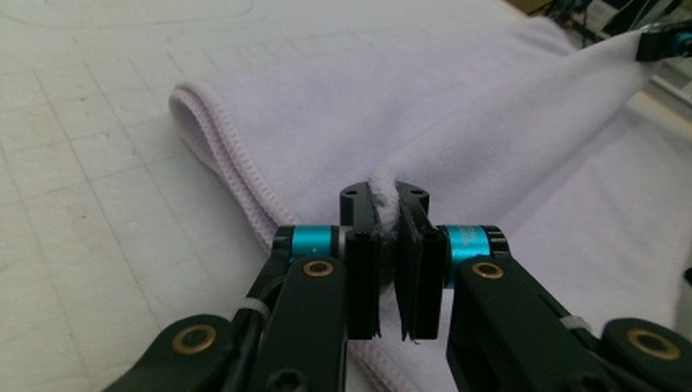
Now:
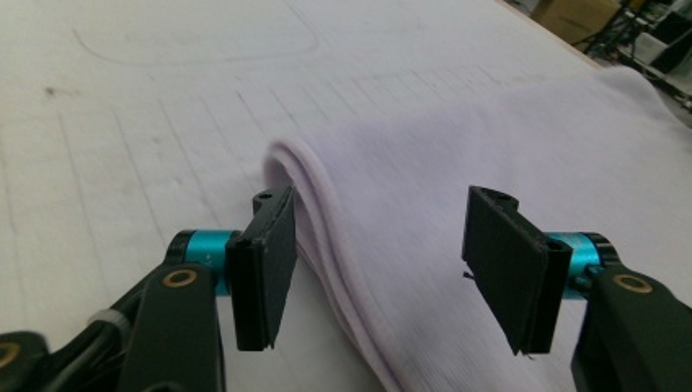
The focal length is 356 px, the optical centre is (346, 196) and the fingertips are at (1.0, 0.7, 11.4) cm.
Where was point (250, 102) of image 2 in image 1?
[181, 62]
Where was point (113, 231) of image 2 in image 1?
[39, 182]
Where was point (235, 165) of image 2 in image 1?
[166, 120]
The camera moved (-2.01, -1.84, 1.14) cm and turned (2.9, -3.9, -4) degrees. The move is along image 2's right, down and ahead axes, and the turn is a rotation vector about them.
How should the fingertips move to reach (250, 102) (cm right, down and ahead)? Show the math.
Same point in image 1: (181, 62)
Lens distortion: small
Corrected for the turn = (181, 62) rotated by (-2.9, 3.9, 4) degrees = (221, 76)
Shift in x = 221 - 250 = -29 px
Pixels from centre = 221 - 346 = -125 px
Depth = (focal length * move right - pixels from centre * move ahead) / shift = (356 * (-2.01) - (-125) * 1.14) / (-29) = (-715.56 - (-142.5)) / (-29) = -573.06 / (-29) = 19.8 cm
Right of the camera = (x - centre x) * depth / focal length = (250 - 346) * 19.8 / 356 = -5.3 cm
Down from the camera = (y - centre y) * depth / focal length = (102 - 196) * 19.8 / 356 = -5.2 cm
From the fingertips = (right, down, depth) - fingertips = (-5.3, -5.2, 19.8) - (1.0, 0.7, 11.4) = (-6.3, -5.9, 8.4) cm
Is that point where the fingertips would close? no
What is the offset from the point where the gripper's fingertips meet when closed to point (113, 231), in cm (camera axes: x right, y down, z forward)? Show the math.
Same point in image 1: (39, 182)
Lens distortion: small
Corrected for the turn = (39, 182) rotated by (-2.9, 3.9, 4) degrees = (81, 181)
Shift in y = 181 - 231 = -50 px
Pixels from centre = 181 - 196 = -15 px
Depth = (focal length * move down - pixels from centre * move ahead) / shift = (356 * (-1.84) - (-15) * 1.14) / (-50) = (-655.04 - (-17.1)) / (-50) = -637.94 / (-50) = 12.8 cm
Right of the camera = (x - centre x) * depth / focal length = (113 - 346) * 12.8 / 356 = -8.4 cm
Down from the camera = (y - centre y) * depth / focal length = (231 - 196) * 12.8 / 356 = 1.3 cm
From the fingertips = (right, down, depth) - fingertips = (-8.4, 1.3, 12.8) - (1.0, 0.7, 11.4) = (-9.4, 0.6, 1.4) cm
Is that point where the fingertips would close? no
